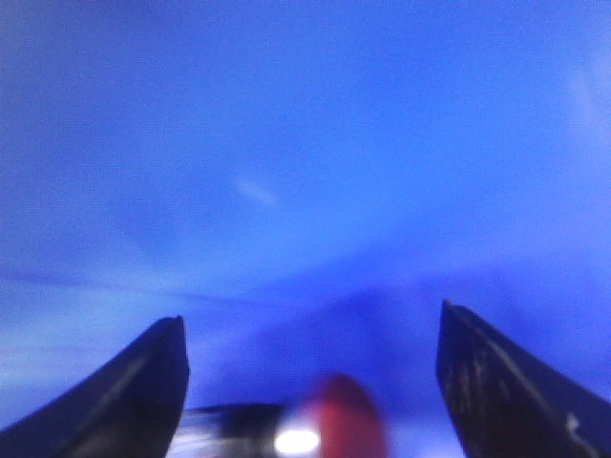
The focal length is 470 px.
closer to viewer the surface at (267, 218) vs the surface at (181, 377): the surface at (181, 377)
the surface at (541, 405) / the surface at (401, 253) distance: 101 millimetres
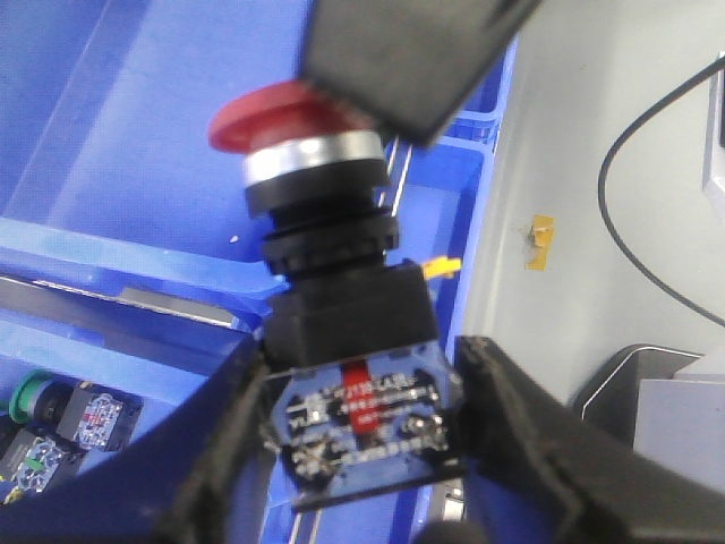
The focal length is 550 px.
closer to viewer the surface at (486, 253) vs the surface at (17, 265): the surface at (17, 265)
the surface at (655, 294) / the surface at (702, 227) distance: 167 millimetres
